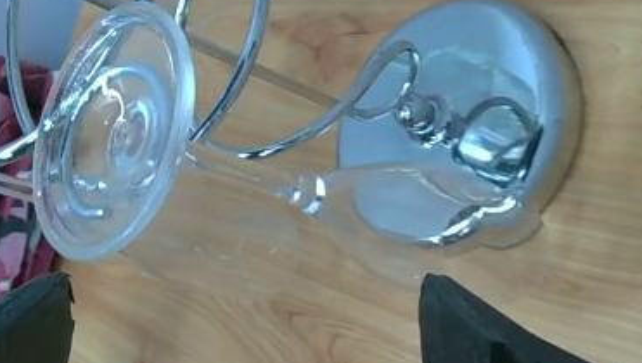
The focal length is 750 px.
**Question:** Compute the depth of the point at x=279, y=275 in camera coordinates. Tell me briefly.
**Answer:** Approximately 49.1 cm.

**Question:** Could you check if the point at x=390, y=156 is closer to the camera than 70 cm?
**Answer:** yep

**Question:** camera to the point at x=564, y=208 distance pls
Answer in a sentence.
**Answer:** The camera is 36.2 cm from the point at x=564, y=208.

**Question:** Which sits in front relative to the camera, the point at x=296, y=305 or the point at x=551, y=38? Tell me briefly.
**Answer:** The point at x=551, y=38, by the look of it.

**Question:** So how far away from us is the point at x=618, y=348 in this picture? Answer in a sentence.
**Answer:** It's roughly 32.9 cm from the lens.

